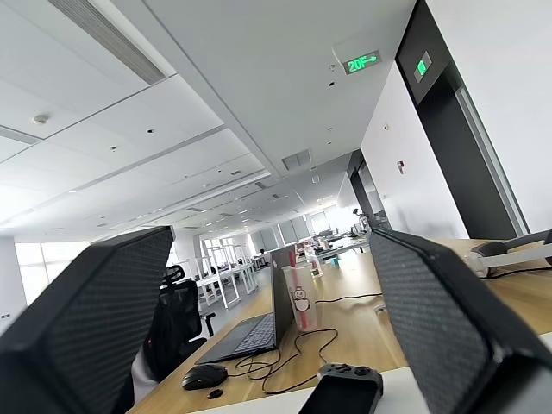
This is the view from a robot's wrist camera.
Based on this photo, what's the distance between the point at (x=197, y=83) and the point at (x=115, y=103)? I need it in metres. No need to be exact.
About 0.7 metres, straight-line.
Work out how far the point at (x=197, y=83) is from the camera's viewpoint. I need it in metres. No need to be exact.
Looks like 2.2 metres.
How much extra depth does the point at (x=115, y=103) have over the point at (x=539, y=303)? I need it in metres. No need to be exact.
1.7 metres farther.
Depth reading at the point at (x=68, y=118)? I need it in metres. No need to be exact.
2.2 metres or so.
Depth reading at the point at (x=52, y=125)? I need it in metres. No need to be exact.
It's roughly 2.2 metres from the lens.
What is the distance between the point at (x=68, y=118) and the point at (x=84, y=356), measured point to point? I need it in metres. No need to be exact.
Best guess: 2.9 metres.
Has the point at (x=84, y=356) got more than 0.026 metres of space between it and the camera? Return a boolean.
true
